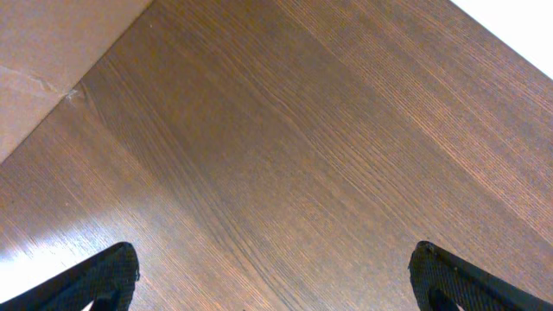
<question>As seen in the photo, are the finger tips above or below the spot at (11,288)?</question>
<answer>Above.</answer>
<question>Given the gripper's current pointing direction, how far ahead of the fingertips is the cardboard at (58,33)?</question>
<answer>28.9cm.</answer>
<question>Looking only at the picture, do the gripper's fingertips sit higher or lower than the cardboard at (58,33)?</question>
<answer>Lower.</answer>
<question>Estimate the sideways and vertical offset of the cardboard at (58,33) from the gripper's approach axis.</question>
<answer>26.1cm to the left and 5.8cm up.</answer>
